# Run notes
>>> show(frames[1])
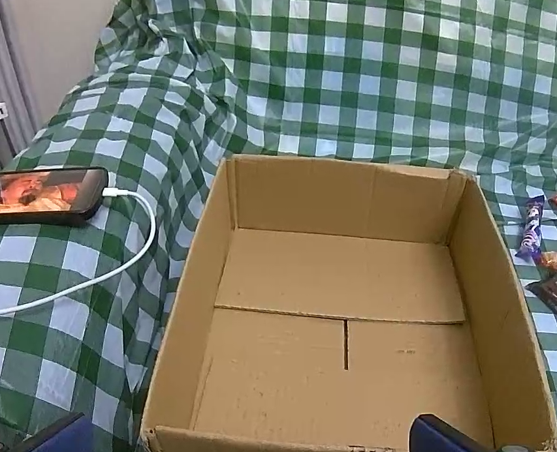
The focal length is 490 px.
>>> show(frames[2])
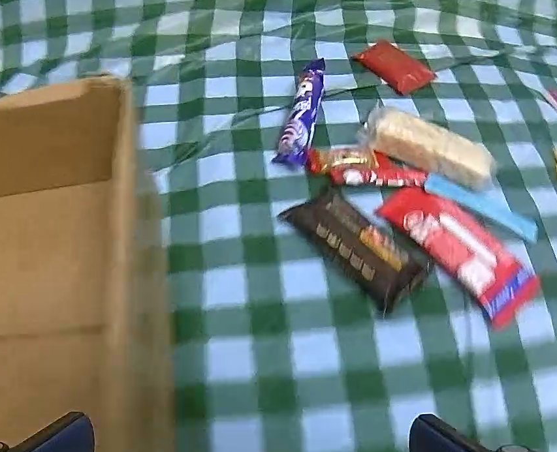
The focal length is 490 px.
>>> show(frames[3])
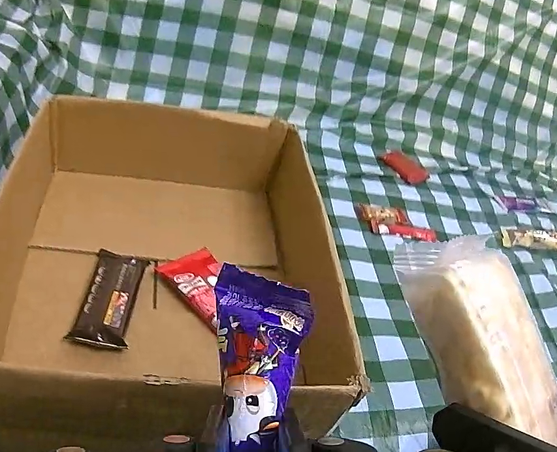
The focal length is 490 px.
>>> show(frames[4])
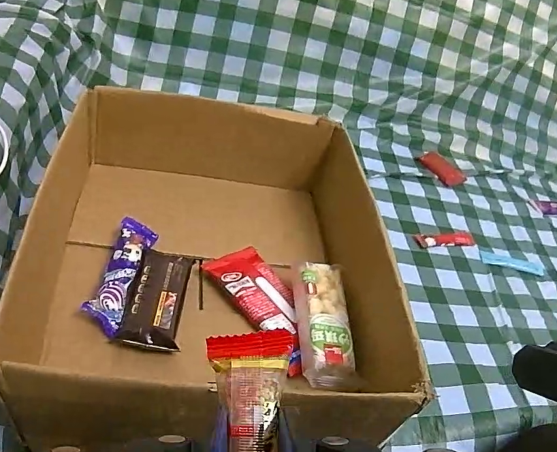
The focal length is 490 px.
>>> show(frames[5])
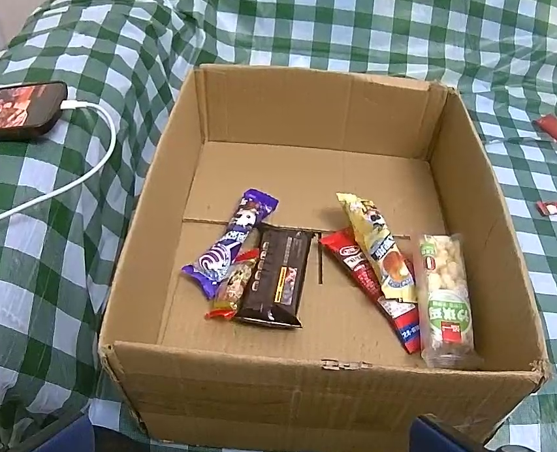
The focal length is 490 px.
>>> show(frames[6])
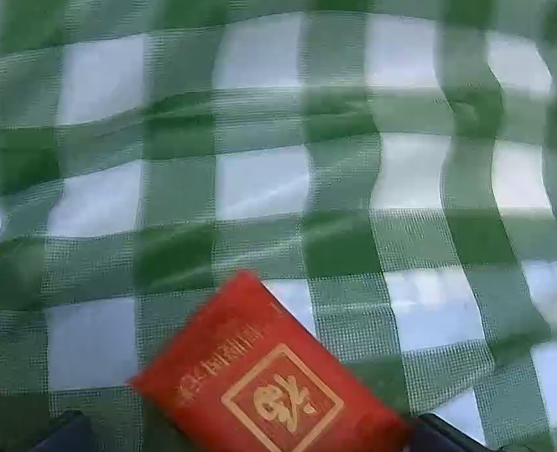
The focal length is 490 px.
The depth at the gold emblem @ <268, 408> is 0.13 m.
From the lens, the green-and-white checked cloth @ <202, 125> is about 0.16 m away.
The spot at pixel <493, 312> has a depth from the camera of 0.16 m.
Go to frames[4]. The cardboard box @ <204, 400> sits 0.26 m from the camera.
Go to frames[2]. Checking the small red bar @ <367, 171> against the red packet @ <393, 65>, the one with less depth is the small red bar.
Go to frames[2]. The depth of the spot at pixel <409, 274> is 0.34 m.
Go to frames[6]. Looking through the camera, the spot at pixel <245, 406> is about 0.13 m away.
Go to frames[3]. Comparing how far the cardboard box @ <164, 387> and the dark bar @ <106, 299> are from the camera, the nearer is the cardboard box.
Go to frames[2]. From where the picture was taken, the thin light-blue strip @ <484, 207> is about 0.39 m away.
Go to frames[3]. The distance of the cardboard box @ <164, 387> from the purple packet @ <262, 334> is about 0.15 m.
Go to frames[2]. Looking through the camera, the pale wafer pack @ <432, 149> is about 0.39 m away.
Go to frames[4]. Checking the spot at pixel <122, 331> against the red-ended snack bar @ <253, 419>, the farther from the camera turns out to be the spot at pixel <122, 331>.
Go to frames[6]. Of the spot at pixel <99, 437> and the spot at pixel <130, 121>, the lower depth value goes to the spot at pixel <99, 437>.
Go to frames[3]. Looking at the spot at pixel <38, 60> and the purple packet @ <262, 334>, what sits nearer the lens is the purple packet @ <262, 334>.
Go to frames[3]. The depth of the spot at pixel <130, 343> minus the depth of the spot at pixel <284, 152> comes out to -0.16 m.
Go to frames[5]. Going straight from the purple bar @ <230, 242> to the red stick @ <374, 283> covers 0.13 m.
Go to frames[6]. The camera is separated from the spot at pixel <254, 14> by 0.15 m.
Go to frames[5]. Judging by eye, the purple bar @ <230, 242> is 0.41 m from the camera.
